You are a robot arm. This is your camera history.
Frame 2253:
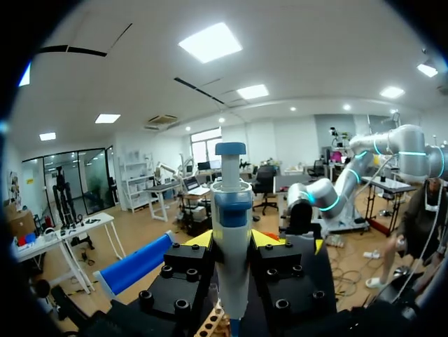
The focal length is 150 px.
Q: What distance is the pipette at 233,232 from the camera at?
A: Roughly 0.07 metres.
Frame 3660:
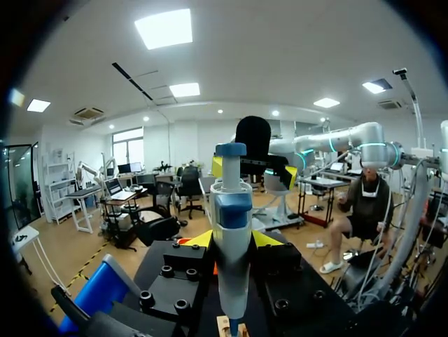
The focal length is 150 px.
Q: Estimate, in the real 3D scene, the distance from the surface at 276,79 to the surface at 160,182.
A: ~2.72 metres
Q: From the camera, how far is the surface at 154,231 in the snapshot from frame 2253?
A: 2.53 metres, roughly.
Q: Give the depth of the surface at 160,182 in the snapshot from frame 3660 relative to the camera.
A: The surface at 160,182 in the snapshot from frame 3660 sits about 1.55 metres away.
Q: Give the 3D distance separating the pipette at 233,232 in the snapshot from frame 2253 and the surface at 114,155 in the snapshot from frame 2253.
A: My estimate is 5.33 metres.
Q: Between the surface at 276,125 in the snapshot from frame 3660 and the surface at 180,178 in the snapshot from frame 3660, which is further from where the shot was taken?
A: My answer is the surface at 276,125 in the snapshot from frame 3660.
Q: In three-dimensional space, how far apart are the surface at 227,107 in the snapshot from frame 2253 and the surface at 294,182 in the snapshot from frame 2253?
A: Roughly 2.79 metres in a straight line.
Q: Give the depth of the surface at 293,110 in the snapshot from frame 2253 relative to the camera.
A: Around 4.12 metres.
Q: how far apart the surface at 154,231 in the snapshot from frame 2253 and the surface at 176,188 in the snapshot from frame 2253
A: My estimate is 2.50 metres.
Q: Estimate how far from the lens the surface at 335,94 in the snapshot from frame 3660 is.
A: Somewhere near 2.54 metres.
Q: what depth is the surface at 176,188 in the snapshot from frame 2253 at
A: The camera is 4.91 metres from the surface at 176,188 in the snapshot from frame 2253.
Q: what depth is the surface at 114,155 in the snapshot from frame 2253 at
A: It's about 3.72 metres away.
